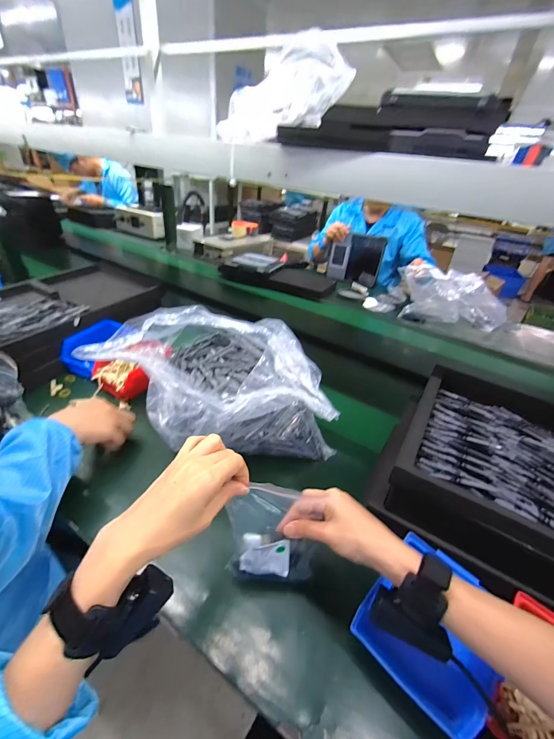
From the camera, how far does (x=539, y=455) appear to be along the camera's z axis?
0.420 metres

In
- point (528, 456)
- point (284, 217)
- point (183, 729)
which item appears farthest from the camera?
point (284, 217)

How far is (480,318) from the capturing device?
1105mm

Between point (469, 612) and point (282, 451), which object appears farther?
point (282, 451)

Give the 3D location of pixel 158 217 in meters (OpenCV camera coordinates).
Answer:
(-0.639, -0.820, 1.639)

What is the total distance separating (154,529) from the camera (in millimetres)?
253

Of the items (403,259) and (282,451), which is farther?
(403,259)

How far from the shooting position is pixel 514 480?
385mm

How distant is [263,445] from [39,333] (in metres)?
0.537

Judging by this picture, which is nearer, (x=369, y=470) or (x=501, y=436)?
(x=501, y=436)

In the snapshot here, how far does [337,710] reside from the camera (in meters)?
0.315

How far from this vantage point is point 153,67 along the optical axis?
3.764ft

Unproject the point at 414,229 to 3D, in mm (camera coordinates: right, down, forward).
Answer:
(626, -635, 1383)

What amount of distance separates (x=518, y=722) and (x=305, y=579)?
0.768 feet

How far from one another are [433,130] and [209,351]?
0.635m

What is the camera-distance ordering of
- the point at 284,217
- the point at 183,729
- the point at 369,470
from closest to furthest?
the point at 369,470 → the point at 183,729 → the point at 284,217

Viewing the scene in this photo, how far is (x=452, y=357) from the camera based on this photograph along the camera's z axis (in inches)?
44.96

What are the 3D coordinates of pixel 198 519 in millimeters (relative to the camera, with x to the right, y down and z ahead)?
(-70, 133, 272)

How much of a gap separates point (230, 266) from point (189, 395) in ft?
3.317

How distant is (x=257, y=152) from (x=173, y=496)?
46.9 cm

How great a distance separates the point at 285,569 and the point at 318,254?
143.8 cm

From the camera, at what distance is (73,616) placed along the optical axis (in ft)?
0.755

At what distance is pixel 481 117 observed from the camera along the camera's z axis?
583mm
